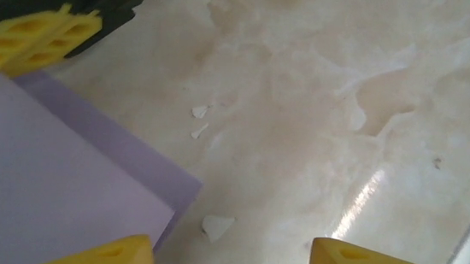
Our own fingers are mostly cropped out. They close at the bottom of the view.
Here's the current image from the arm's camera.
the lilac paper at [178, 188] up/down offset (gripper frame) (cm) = down by 2.5
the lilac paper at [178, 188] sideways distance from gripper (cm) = left by 2.6
